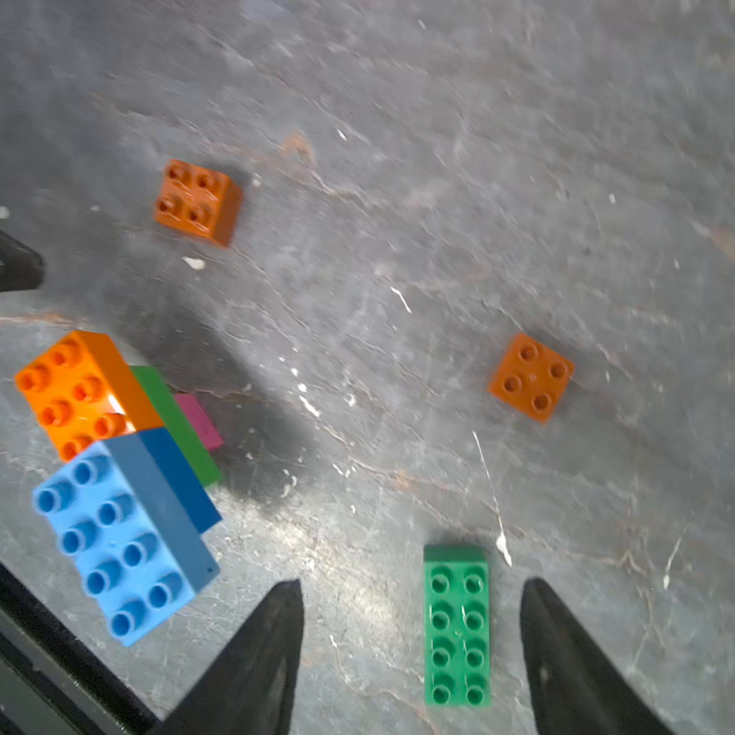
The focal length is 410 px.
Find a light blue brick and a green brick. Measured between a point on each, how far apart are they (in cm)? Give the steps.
Light blue brick: pixel (112, 509), depth: about 14.8 cm
Green brick: pixel (455, 565), depth: about 20.1 cm
Offset in the image plane: about 13.6 cm
Depth offset = 20.1 - 14.8 = 5.3 cm
Total distance = sqrt(offset in the image plane^2 + depth offset^2) = sqrt(13.6^2 + 5.3^2) = 14.6 cm
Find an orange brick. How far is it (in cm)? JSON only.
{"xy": [79, 386], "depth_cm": 16.8}
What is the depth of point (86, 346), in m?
0.171
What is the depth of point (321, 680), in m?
0.220
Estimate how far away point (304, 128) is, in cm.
22.8
